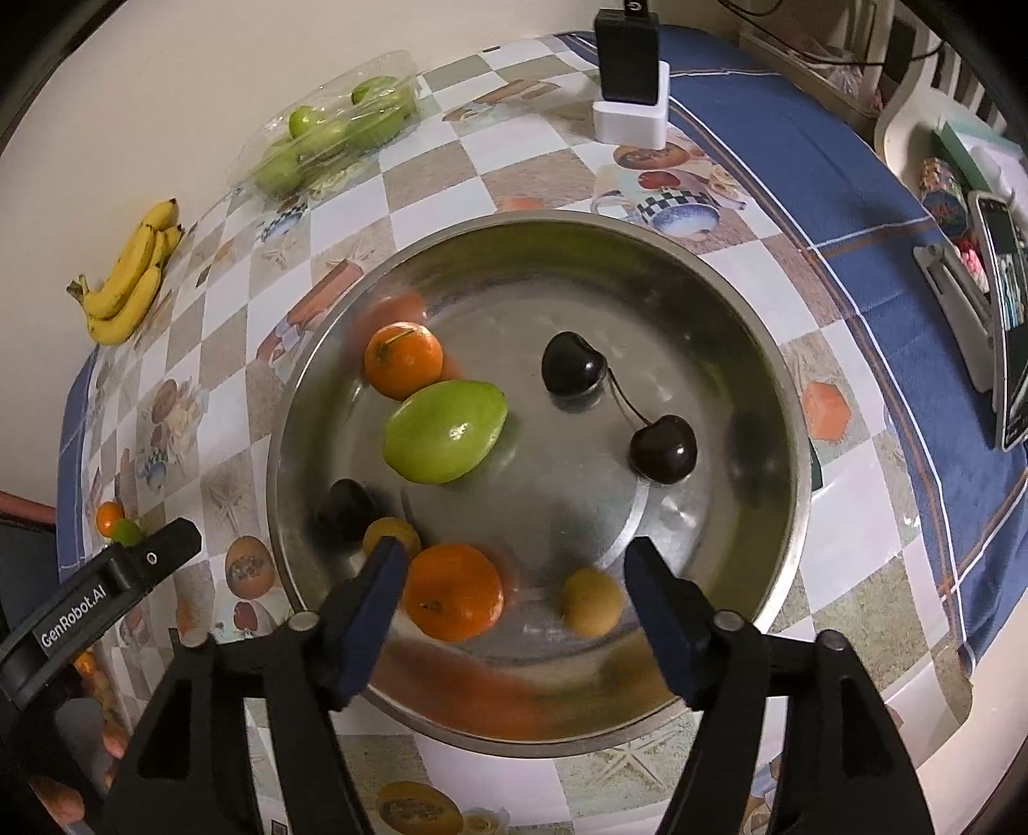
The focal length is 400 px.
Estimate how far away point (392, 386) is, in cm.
17.2
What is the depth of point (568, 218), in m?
0.161
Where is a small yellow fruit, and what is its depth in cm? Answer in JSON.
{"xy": [590, 598], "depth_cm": 14.0}
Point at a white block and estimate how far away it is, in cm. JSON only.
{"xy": [640, 126], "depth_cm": 18.5}
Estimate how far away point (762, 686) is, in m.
0.050
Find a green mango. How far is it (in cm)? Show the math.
Position in the image: (441, 433)
Opposite edges: (403, 477), (484, 382)
Size in pixels = √((484 − 403)² + (477 − 382)²) = 125 px
True size ≈ 5.0 cm
Distance = focal length × true size ÷ size in pixels = 400 × 5.0 ÷ 125 = 16.0 cm
